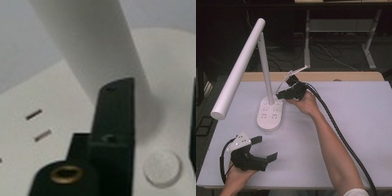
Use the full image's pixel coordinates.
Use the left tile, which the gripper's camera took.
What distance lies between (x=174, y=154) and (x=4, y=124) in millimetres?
81

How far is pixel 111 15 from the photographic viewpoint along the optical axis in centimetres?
11.1

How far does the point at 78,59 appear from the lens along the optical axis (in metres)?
0.114

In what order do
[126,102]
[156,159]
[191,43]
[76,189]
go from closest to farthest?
[76,189], [126,102], [156,159], [191,43]

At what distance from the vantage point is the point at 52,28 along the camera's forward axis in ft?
0.366

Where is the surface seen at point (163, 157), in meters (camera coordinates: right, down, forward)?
(0.026, 0.023, 0.156)

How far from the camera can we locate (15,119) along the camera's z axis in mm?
189

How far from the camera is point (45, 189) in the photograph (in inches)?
2.68

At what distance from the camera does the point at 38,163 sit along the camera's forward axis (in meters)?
0.174

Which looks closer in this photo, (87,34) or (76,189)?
(76,189)

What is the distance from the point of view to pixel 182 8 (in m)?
0.237

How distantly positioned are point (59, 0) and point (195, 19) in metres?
0.146

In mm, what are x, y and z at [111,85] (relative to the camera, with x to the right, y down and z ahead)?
(4, -3, 109)

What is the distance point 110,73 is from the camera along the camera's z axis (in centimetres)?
11.1

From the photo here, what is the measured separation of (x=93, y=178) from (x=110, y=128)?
0.014m

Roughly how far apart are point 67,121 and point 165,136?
0.147ft

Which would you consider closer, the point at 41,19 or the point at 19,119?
the point at 41,19

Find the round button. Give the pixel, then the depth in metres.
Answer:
(161,167), 0.154 metres
